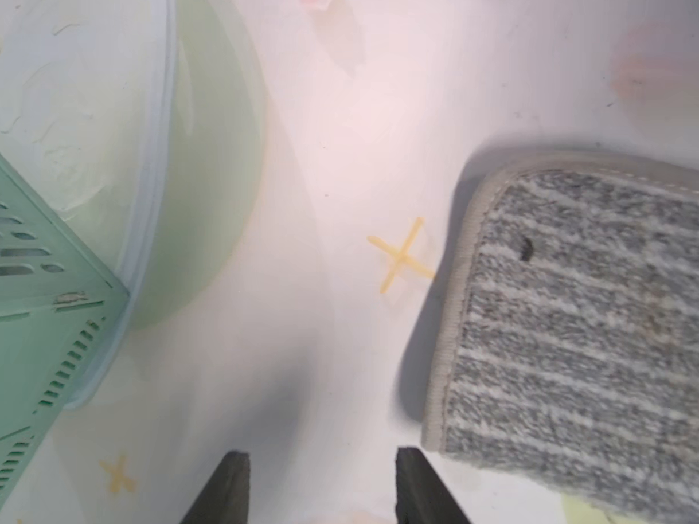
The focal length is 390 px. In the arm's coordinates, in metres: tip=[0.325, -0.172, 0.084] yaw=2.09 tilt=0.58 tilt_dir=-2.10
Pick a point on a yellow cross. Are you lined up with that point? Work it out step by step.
Yellow cross: pixel (401, 259)
Spot straight below the gripper: (377, 359)
Gap right in the image ≈ 0.010 m
Gap up in the image ≈ 0.039 m
Image right, in the arm's axes = (cos(yaw), sin(yaw)) = (cos(2.09), sin(2.09)) = (-0.496, 0.868)
Image up, in the arm's axes = (-sin(yaw), cos(yaw)) = (-0.868, -0.496)
Move = gap right × image right + gap up × image up = 0.010 × (-0.496, 0.868) + 0.039 × (-0.868, -0.496) = (-0.039, -0.011) m
New position = tip + move = (0.325, -0.172) + (-0.039, -0.011) = (0.286, -0.183) m
Distance to move = √((-0.039)² + (-0.011)²) = 0.041 m
Lined up (within 0.02 m)? 0.041 ≥ 0.02, so no
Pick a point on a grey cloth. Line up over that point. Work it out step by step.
Grey cloth: pixel (661, 354)
Spot straight below the gripper: (377, 359)
Gap right in the image ≈ 0.098 m
Gap up in the image ≈ 0.011 m
Image right, in the arm's axes = (cos(yaw), sin(yaw)) = (cos(2.09), sin(2.09)) = (-0.496, 0.868)
Image up, in the arm's axes = (-sin(yaw), cos(yaw)) = (-0.868, -0.496)
Move = gap right × image right + gap up × image up = 0.098 × (-0.496, 0.868) + 0.011 × (-0.868, -0.496) = (-0.058, 0.080) m
New position = tip + move = (0.325, -0.172) + (-0.058, 0.080) = (0.267, -0.092) m
Distance to move = √((-0.058)² + 0.080²) = 0.099 m
Already lined up (within 0.02 m)? 0.099 ≥ 0.02, so no
